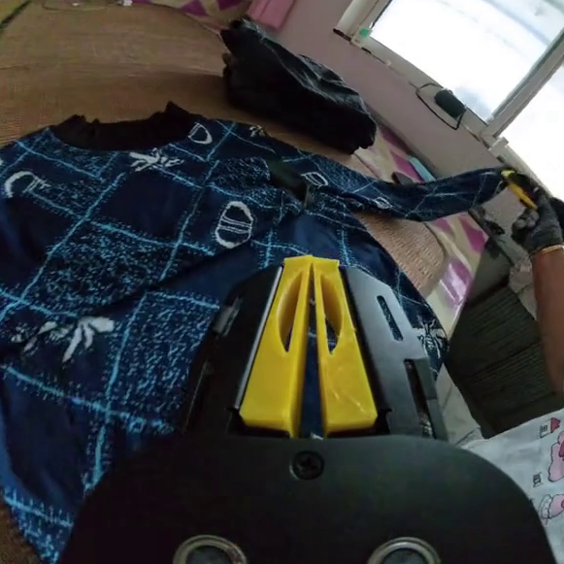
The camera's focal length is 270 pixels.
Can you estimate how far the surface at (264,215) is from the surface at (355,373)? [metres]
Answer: Best guess: 0.306 metres.
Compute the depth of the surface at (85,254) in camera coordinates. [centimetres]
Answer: It's 22.4 centimetres away.
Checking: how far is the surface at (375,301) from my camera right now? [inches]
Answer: Roughly 3.6 inches from the viewpoint.
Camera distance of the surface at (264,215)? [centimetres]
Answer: The depth is 35.4 centimetres.
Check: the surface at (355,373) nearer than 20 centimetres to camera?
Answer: yes
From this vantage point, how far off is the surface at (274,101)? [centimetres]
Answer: Roughly 50.1 centimetres from the viewpoint.
